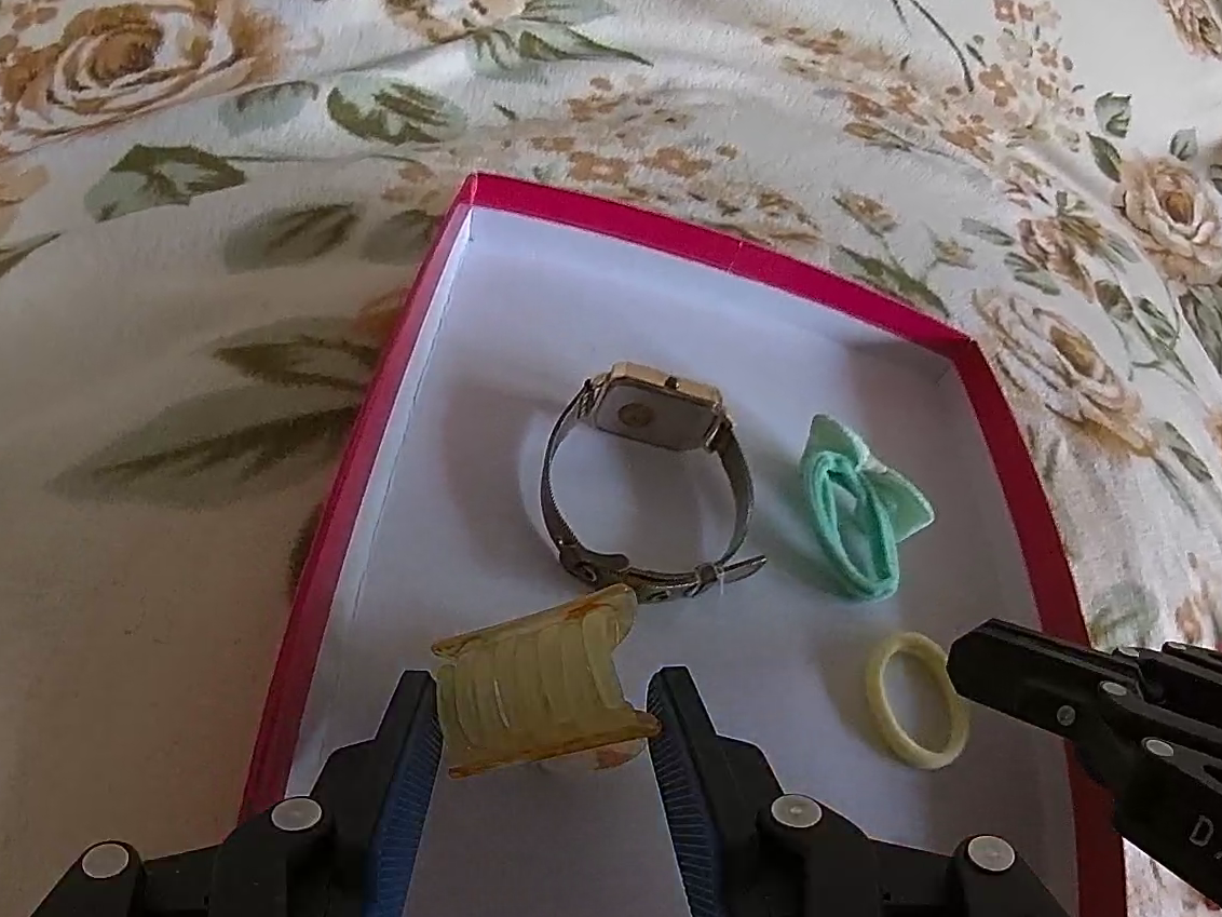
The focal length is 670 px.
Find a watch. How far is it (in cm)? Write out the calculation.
Position in the image: (633, 401)
Opposite edges: (605, 372), (680, 598)
Size in the image = √((680 - 605)² + (598 - 372)²) = 238 px
Physical size ≈ 6.2 cm
Depth = focal length × physical size / size in the image = 670 × 6.2 / 238 = 17.5 cm
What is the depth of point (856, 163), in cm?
32.3
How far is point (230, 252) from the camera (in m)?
0.211
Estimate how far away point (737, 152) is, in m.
0.301
